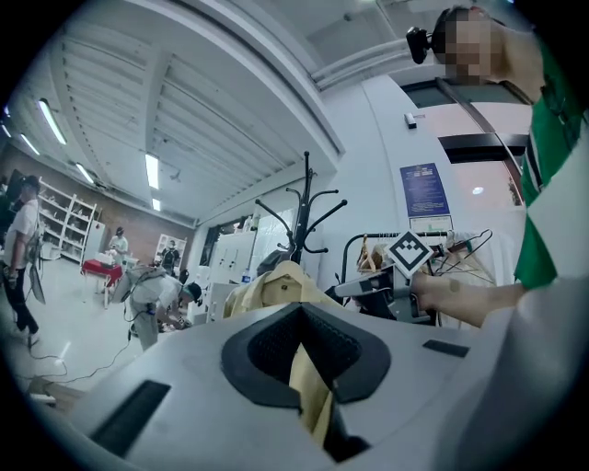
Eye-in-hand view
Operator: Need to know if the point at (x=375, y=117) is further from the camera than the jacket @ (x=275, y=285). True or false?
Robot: True.
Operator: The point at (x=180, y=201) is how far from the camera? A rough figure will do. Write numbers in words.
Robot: Three hundred thirty-four centimetres.
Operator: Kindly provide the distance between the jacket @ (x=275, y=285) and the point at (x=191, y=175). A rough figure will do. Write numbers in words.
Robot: Two hundred ninety-one centimetres.
